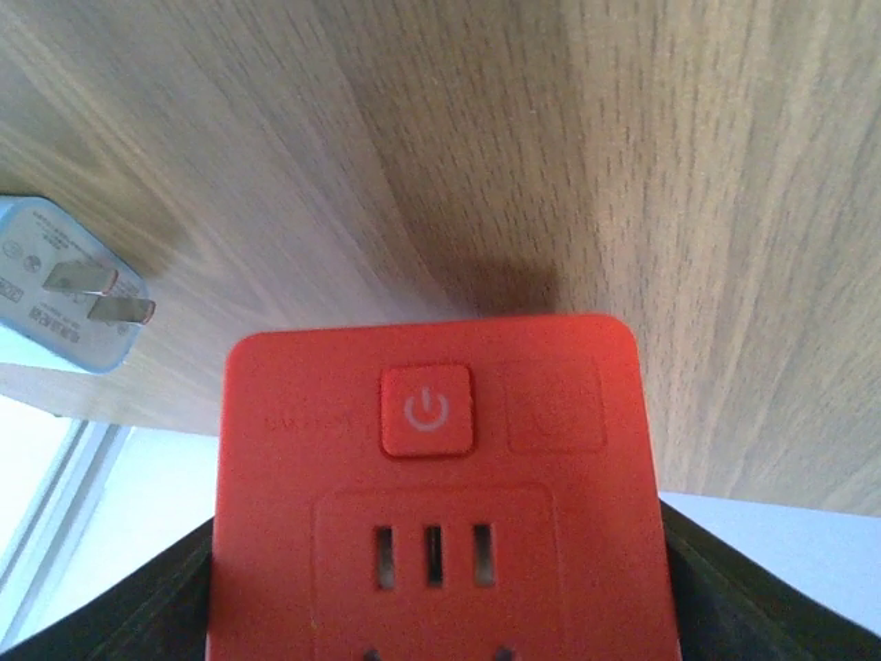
To land the fingertips on the pale blue plug at pixel [55, 282], translate the gripper 8.2 centimeters left, 3.3 centimeters up and 3.5 centimeters forward.
The scene depth at the red socket block at pixel [431, 550] is 7.4 centimeters.
